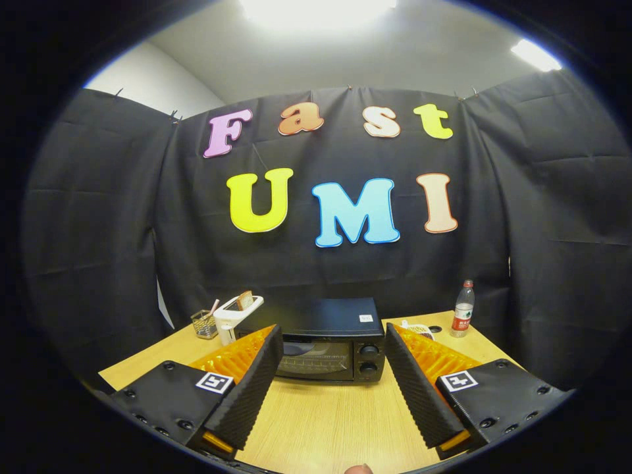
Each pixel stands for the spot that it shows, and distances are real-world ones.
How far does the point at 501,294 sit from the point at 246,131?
61.67 inches

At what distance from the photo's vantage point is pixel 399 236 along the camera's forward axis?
0.83 meters

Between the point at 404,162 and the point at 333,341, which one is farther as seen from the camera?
the point at 404,162

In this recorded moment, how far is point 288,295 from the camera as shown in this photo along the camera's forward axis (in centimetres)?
87.6

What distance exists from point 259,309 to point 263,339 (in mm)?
450

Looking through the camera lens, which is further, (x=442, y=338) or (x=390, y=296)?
(x=390, y=296)

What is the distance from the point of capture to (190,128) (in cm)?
95.2

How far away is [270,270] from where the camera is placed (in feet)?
2.91

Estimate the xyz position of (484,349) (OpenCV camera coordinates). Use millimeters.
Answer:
(474, 379, 372)

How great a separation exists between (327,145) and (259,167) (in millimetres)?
331

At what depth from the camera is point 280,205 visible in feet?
2.92

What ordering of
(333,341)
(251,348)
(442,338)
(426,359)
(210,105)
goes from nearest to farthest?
(426,359) < (251,348) < (333,341) < (442,338) < (210,105)

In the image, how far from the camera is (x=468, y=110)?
739 millimetres

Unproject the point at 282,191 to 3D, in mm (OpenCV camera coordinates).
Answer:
(-146, -226, 892)

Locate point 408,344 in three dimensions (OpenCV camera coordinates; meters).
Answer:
(0.053, 0.073, 0.100)

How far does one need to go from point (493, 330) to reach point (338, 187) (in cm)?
108.6

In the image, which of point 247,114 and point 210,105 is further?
point 210,105

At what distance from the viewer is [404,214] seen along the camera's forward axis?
83.2 cm

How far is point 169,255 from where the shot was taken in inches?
36.96

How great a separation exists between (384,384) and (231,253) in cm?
83.0

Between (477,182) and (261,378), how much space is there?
1.08 m

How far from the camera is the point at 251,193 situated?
0.91 meters

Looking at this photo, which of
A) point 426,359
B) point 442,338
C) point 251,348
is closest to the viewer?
point 426,359
